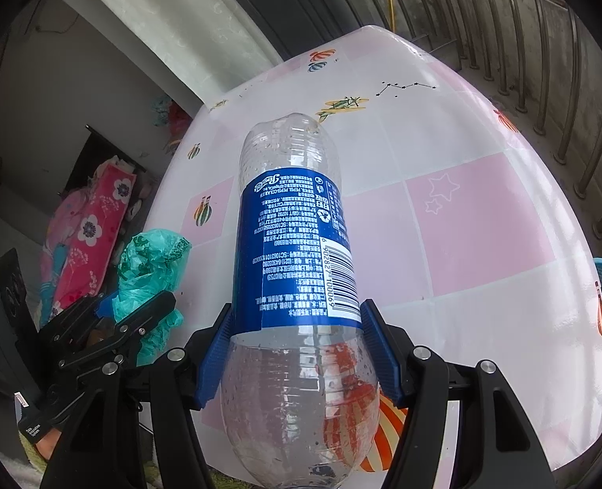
Pick the nearer of point [410, 328] and point [160, 168].

point [410, 328]

So how far away from us is point [349, 392] in this picture?

3.0 inches

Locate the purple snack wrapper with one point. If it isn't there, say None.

None

Give a pixel on an empty Pepsi bottle, and its distance along the optical axis in inches. If it isn't there, say None.

[296, 231], 4.1 inches

Find the depth of the pink floral cloth. If it isn't there, say None.

55.6 inches

